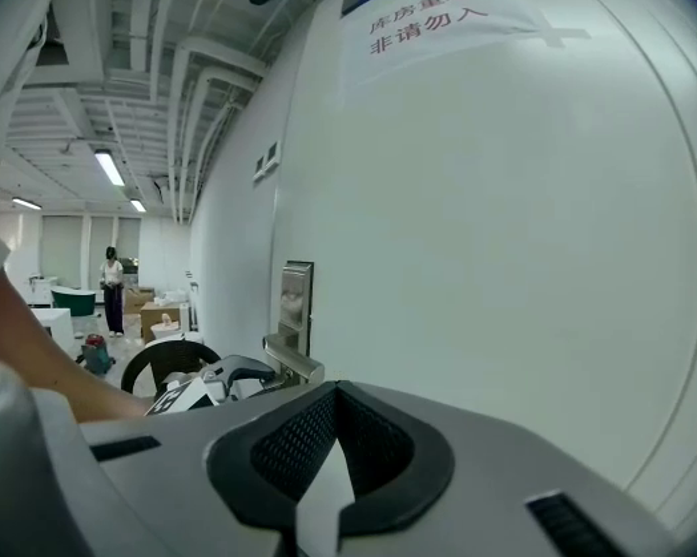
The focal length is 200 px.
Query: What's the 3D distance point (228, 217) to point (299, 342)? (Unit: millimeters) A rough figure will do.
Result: 1051
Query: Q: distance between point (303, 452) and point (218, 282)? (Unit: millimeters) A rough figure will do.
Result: 1379
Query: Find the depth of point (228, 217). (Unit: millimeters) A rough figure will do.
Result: 1021
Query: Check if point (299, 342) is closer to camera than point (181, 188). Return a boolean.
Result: true
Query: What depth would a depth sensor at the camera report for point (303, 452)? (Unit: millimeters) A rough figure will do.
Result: 70
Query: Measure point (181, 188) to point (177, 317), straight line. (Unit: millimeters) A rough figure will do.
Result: 1979
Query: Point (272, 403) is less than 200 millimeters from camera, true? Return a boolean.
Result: true
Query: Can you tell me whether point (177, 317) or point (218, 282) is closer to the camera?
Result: point (218, 282)
